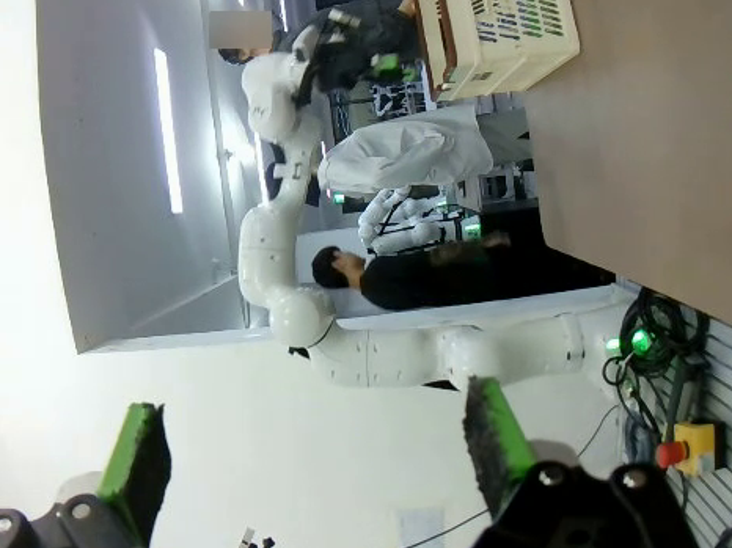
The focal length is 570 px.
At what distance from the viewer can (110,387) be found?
6.599ft

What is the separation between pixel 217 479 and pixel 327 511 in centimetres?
44.2

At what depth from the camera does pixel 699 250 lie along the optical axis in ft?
1.74

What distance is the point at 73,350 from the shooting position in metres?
2.00

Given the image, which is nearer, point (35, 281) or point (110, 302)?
point (35, 281)

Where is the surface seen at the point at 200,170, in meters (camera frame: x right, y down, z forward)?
(-1.050, -0.655, 3.436)

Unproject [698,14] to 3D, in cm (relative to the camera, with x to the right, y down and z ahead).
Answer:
(32.3, -24.0, 43.6)

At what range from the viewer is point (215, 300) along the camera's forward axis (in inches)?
137.11

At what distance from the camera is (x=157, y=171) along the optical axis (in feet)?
9.39

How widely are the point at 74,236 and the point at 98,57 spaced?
0.89 metres

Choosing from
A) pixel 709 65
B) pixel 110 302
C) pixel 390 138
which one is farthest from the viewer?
pixel 110 302

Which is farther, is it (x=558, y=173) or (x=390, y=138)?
(x=390, y=138)

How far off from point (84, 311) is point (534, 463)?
90.87 inches

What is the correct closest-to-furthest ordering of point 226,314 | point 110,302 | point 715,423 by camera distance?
point 715,423, point 110,302, point 226,314

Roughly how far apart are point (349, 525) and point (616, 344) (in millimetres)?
1486

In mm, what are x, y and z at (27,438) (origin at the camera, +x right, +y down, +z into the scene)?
(-1455, 743, 2081)

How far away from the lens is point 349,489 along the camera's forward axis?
2.03 metres

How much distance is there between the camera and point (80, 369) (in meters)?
2.01

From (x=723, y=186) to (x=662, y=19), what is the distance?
0.19m

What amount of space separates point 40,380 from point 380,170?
1610 millimetres

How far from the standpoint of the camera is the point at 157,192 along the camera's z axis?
9.325 feet

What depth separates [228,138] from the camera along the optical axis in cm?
388.5

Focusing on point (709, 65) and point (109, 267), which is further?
point (109, 267)
